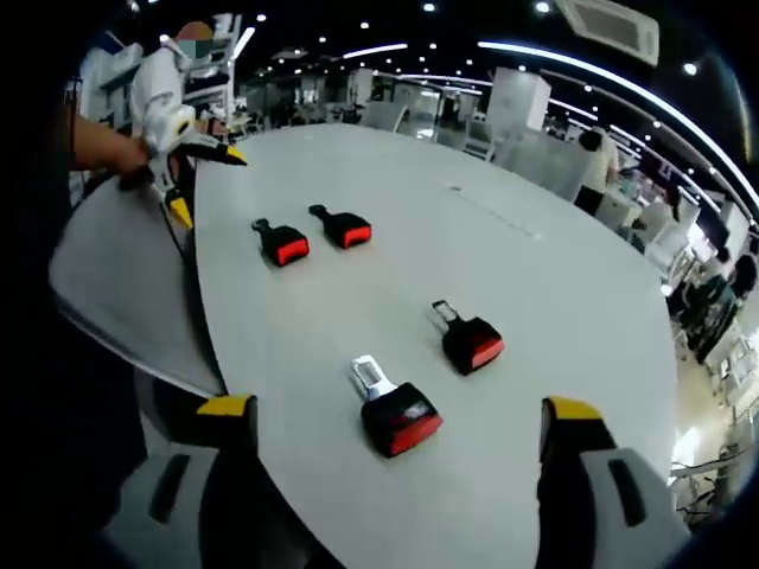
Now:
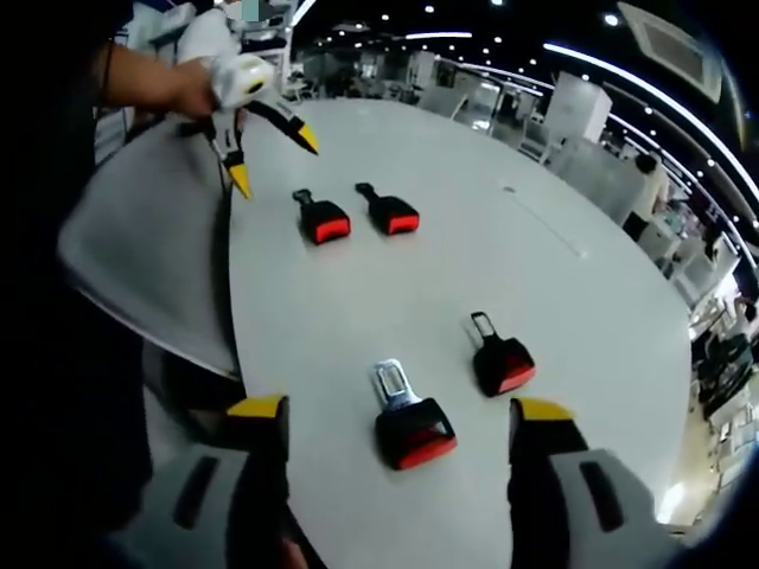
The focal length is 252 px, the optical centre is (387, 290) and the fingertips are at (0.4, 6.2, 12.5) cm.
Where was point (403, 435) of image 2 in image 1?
[387, 421]
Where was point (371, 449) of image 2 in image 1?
[361, 440]
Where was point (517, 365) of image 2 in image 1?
[484, 341]
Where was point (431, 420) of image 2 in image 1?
[412, 403]
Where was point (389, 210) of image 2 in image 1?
[343, 225]
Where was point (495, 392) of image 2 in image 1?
[469, 370]
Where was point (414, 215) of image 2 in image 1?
[366, 226]
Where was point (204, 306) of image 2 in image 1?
[185, 335]
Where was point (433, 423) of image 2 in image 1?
[415, 406]
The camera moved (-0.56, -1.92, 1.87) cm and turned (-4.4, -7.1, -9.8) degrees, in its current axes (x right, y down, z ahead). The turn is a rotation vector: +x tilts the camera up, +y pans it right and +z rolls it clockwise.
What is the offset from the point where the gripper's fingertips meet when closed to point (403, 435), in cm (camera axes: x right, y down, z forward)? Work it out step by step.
In image 1: (387, 421)
Lens distortion: too large to triangulate
Depth ≈ 15.2 cm
Right of the camera ≈ 1.1 cm
Down from the camera ≈ 10.0 cm
From the fingertips = (right, down, depth) - fingertips = (1.1, 10.0, 15.2) - (0.4, 6.2, 12.5) = (0.7, 3.8, 2.7) cm
Would the fingertips close on that exact spot? no
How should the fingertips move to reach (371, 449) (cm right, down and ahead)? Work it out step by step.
In image 1: (361, 440)
Lens distortion: too large to triangulate
Depth ≈ 16.0 cm
Right of the camera ≈ -1.2 cm
Down from the camera ≈ 11.9 cm
From the fingertips = (right, down, depth) - fingertips = (-1.2, 11.9, 16.0) - (0.4, 6.2, 12.5) = (-1.6, 5.7, 3.5) cm
Would the fingertips close on that exact spot? no
